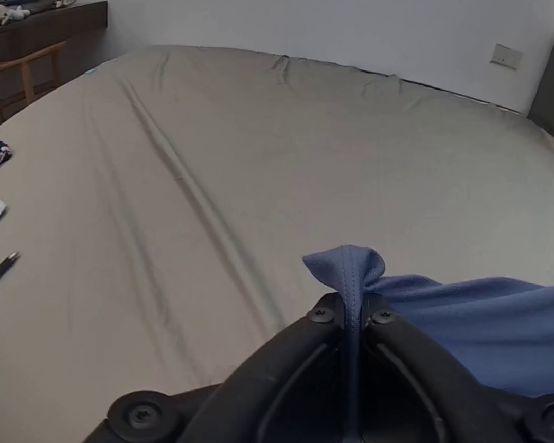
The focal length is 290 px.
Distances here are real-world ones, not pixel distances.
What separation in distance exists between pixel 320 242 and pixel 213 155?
0.27m

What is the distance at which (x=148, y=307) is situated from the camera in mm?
304

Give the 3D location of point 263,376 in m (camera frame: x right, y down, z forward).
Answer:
(-0.005, 0.039, 0.069)

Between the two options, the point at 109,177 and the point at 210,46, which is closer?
the point at 109,177

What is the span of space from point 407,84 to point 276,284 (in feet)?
3.57

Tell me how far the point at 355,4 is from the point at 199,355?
1.25 metres

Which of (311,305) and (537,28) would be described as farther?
(537,28)

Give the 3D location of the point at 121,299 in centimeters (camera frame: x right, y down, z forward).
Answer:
(-18.0, 9.2, 30.7)

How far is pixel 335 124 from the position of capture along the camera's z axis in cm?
66.6

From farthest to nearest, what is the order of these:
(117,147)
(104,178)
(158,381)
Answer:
(117,147) > (104,178) > (158,381)

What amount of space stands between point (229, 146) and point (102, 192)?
25.0cm

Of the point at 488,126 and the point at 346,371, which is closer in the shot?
the point at 346,371

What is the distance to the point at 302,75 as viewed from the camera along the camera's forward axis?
3.090ft

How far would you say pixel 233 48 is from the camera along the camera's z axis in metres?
1.14

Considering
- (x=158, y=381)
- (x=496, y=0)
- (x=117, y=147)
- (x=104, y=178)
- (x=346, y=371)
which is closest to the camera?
(x=346, y=371)

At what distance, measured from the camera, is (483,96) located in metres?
1.06

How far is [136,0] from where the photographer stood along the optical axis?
3.366 feet

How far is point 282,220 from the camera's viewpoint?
41.6 centimetres

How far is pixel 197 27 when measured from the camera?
1.09m

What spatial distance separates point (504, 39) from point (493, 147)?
2.435 ft

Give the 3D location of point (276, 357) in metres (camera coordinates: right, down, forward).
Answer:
(-0.002, 0.037, 0.077)

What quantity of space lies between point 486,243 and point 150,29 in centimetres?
151.2

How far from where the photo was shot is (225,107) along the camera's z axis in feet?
2.25
